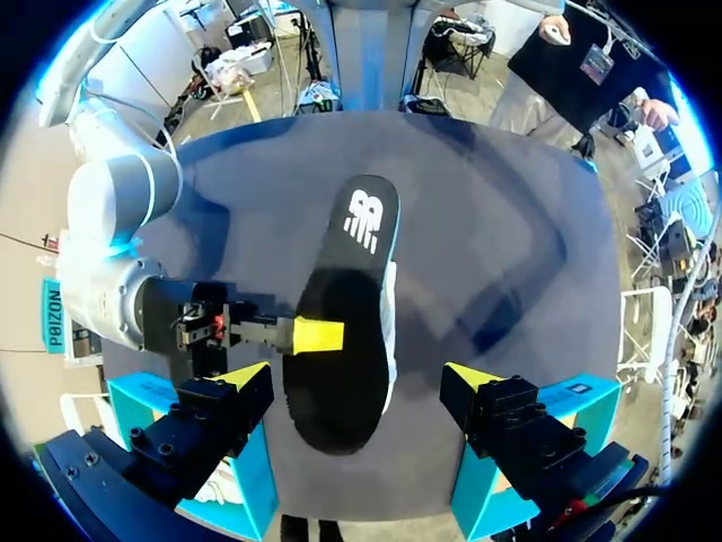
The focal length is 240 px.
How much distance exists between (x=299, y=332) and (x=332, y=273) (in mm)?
54

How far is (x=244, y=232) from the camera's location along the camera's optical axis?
434 mm

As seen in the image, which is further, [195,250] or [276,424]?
[195,250]

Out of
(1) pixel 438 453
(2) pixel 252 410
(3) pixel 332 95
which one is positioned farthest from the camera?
(3) pixel 332 95

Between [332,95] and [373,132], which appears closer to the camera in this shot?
[373,132]

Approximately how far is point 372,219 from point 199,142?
2.055 ft

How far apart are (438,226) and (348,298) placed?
1.013ft

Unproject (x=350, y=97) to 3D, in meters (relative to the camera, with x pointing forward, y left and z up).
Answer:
(0.724, 0.033, 0.682)

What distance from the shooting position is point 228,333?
0.154m

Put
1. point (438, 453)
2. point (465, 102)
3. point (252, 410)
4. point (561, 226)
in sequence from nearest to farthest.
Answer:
point (252, 410)
point (438, 453)
point (561, 226)
point (465, 102)

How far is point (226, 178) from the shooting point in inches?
17.86

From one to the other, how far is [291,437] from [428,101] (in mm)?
1407

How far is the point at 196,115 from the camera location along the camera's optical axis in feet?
4.672

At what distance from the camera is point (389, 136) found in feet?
1.495

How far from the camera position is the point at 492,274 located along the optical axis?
41.0 centimetres

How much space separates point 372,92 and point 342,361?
34.23 inches

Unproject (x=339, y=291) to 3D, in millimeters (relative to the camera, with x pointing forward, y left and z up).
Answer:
(185, 16, -12)

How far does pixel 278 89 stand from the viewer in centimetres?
140.5

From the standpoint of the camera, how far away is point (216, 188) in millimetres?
452

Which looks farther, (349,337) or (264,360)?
(264,360)

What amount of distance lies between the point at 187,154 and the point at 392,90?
71.7 cm

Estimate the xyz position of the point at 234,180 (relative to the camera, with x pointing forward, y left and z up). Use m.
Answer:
(0.452, 0.280, 0.217)

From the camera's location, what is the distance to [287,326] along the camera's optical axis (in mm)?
158
